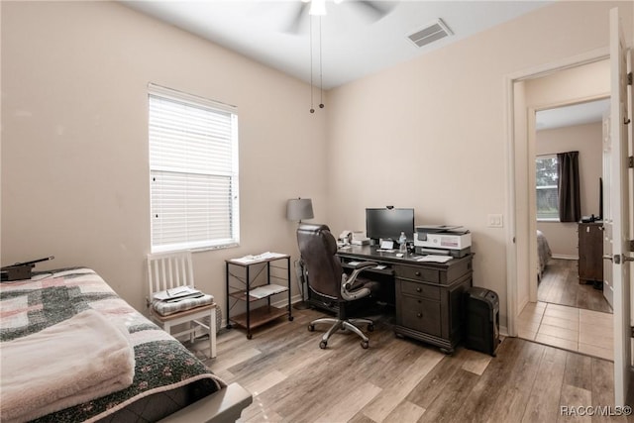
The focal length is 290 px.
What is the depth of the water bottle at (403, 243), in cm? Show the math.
Opposite edges: (402, 231), (403, 253)
Real size: about 23.2 cm
Apparent size = sqrt((403 - 402)^2 + (253 - 231)^2) = 22 px
Distance from the camera = focal length * real size / apparent size = 290 * 23.2 / 22 = 305.8 cm
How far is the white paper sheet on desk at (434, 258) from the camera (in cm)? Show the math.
Opposite edges: (417, 257), (450, 259)
Real size: about 29.6 cm
Apparent size = sqrt((450 - 417)^2 + (259 - 257)^2) = 33 px
Distance from the camera = focal length * real size / apparent size = 290 * 29.6 / 33 = 260.1 cm
